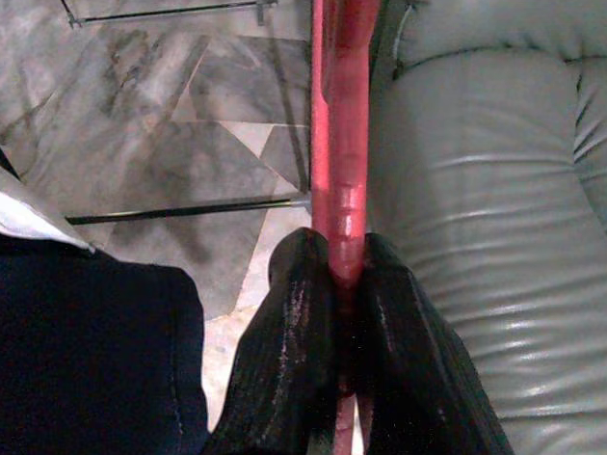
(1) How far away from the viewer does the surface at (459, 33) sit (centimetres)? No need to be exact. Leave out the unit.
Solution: 46
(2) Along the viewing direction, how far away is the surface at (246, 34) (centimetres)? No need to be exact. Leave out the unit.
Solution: 118
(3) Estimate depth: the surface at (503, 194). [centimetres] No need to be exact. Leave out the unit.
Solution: 43
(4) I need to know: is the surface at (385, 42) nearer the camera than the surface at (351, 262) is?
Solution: No
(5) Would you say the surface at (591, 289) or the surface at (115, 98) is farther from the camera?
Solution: surface at (115, 98)
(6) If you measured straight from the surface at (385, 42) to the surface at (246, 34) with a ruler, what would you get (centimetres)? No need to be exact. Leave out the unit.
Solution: 81
